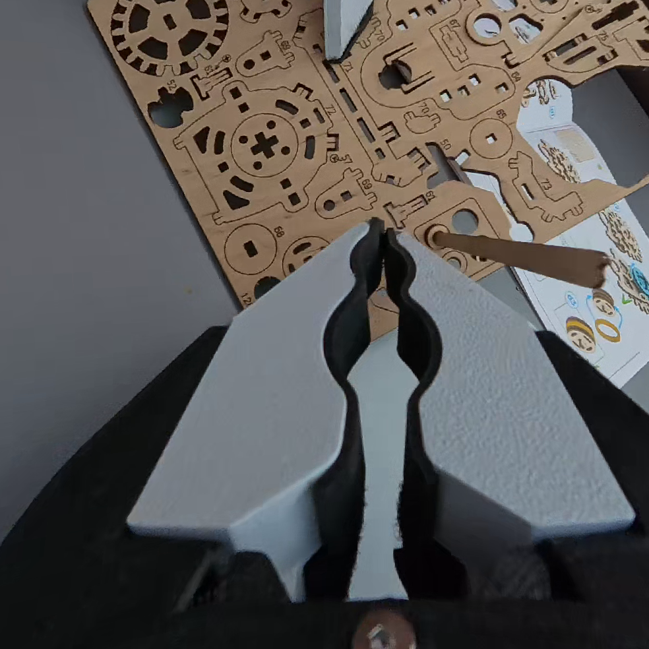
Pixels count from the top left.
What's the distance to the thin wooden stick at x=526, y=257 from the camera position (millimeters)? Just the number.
132
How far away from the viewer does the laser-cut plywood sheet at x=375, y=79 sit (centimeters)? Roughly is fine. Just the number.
18
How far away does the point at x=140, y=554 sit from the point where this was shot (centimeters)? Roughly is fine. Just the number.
7
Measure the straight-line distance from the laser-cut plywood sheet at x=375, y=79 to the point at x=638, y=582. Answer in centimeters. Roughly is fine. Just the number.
17
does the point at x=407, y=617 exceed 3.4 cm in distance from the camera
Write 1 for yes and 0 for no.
1
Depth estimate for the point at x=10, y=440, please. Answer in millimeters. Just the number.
151
